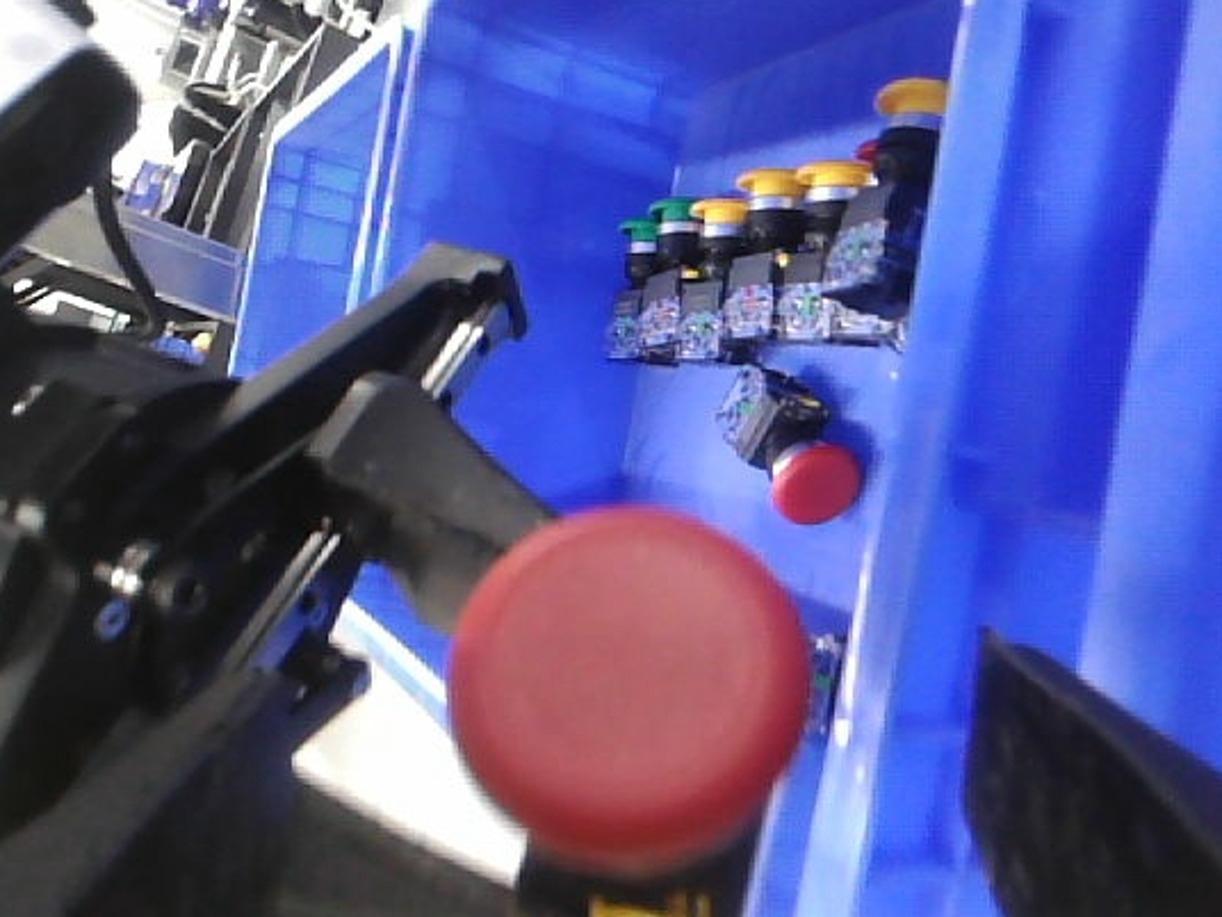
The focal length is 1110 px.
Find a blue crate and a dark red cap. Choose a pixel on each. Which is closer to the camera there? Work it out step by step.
Blue crate: pixel (1147, 393), depth ≈ 16.1 cm
Dark red cap: pixel (630, 676), depth ≈ 10.4 cm
Compare the depths: 10.4 < 16.1
Answer: dark red cap
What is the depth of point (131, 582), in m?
0.160
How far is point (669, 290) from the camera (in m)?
0.558
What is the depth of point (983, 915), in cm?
20.6
